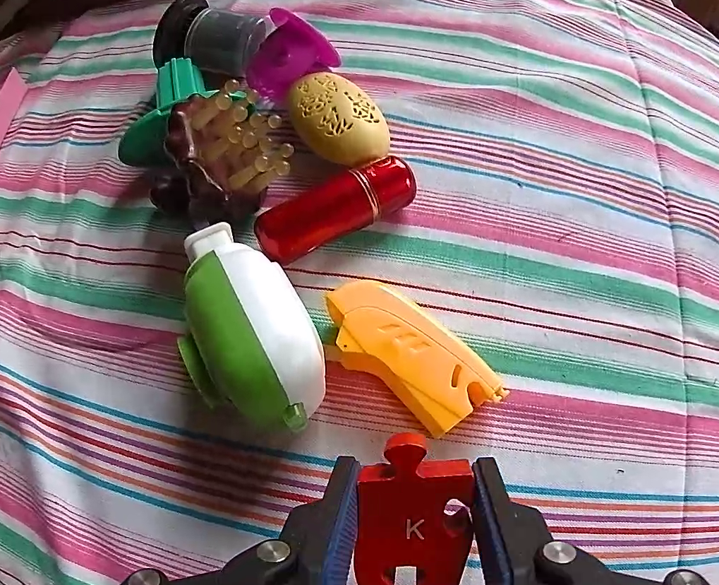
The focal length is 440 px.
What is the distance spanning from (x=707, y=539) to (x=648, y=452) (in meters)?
0.055

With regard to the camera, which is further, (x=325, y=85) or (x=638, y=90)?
(x=638, y=90)

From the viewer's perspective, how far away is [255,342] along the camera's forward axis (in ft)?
0.396

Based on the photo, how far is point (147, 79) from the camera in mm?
245

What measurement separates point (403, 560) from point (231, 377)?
7.1 centimetres

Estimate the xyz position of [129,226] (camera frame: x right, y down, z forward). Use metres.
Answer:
(-0.113, -0.035, 0.191)

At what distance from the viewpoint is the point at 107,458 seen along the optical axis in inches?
5.76

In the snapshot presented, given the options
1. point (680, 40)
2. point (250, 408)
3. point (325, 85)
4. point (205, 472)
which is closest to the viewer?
point (250, 408)

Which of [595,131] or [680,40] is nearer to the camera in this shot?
[595,131]

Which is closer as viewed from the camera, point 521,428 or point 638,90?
point 521,428

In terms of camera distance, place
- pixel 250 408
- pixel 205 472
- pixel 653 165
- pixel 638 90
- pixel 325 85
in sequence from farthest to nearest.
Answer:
pixel 638 90 > pixel 653 165 > pixel 325 85 > pixel 205 472 > pixel 250 408

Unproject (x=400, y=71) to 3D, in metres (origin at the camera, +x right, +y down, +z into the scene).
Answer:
(0.020, -0.132, 0.234)

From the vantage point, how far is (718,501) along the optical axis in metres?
0.125

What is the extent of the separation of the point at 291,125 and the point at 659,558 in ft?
0.852

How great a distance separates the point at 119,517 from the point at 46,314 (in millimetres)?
103

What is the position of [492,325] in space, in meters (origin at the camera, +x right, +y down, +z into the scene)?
(0.052, 0.012, 0.164)

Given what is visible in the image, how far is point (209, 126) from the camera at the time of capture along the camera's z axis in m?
0.165

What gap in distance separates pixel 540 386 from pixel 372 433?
0.219 feet

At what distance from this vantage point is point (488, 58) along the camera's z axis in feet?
0.793

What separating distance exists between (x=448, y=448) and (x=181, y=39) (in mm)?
251

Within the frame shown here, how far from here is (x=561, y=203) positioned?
7.50 inches

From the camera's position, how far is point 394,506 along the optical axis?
99mm

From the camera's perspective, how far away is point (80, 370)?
161 millimetres
